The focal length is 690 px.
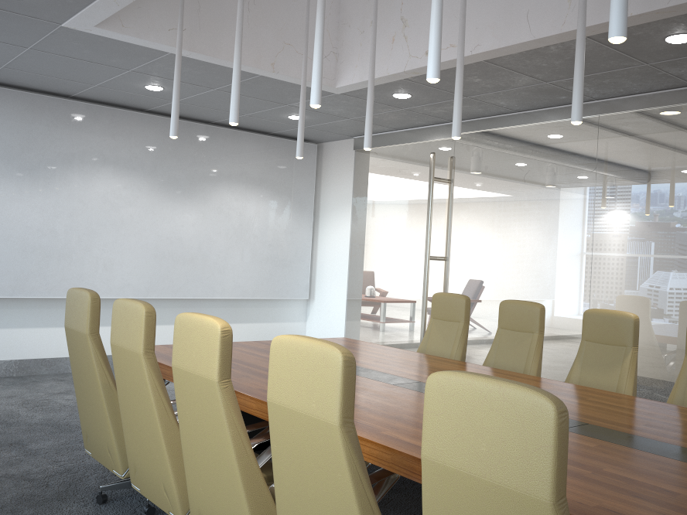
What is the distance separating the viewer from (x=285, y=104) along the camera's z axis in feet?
27.2

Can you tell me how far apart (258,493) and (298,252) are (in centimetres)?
789

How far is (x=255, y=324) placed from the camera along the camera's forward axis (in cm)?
1057

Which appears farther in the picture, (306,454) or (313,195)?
(313,195)

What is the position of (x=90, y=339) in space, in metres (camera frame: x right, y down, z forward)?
(-1.52, 0.49, 4.12)

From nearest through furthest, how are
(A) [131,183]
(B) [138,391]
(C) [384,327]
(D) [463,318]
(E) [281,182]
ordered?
1. (B) [138,391]
2. (D) [463,318]
3. (A) [131,183]
4. (C) [384,327]
5. (E) [281,182]

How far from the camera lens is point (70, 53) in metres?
6.56

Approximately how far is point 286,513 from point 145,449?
1.37 metres

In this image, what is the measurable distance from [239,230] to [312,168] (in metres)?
1.65

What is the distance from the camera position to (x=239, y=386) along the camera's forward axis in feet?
13.4

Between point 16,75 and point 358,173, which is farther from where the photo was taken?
point 358,173

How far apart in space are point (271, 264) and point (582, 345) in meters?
5.90

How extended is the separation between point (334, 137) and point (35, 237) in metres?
4.51

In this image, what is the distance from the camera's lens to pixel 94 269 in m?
8.73

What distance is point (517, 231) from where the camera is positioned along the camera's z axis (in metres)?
8.05

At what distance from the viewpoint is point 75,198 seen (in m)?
8.54

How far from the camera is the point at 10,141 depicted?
8028 millimetres

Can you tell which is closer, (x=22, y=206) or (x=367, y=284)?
(x=22, y=206)

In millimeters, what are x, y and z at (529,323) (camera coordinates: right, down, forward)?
(1560, 554, 5791)

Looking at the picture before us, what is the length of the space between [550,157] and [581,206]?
0.70 metres

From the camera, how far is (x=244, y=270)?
400 inches

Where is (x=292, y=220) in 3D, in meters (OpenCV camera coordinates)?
(-0.79, -0.57, 10.68)

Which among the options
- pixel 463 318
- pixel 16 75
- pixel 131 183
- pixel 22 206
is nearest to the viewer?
pixel 463 318
